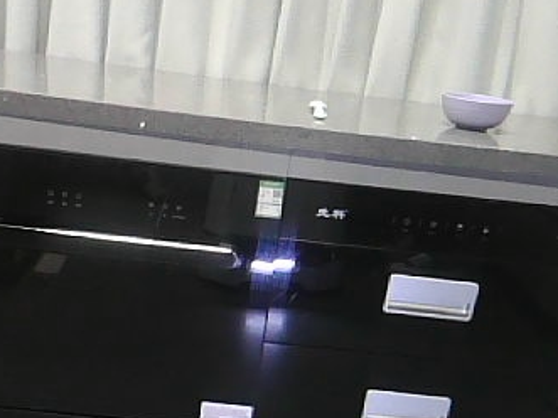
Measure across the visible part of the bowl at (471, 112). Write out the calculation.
True size ≈ 11.7 cm
Edges: (444, 112), (508, 112)
Apparent size = 508 - 444 = 64 px
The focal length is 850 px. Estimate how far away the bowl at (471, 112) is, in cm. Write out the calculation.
Depth = focal length * true size / apparent size = 850 * 11.7 / 64 = 155.4 cm
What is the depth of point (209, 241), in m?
1.481
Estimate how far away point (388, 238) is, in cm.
147.1
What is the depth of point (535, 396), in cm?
160.8
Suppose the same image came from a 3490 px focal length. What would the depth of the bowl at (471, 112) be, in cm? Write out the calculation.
Depth = focal length * true size / apparent size = 3490 * 11.7 / 64 = 638.0 cm
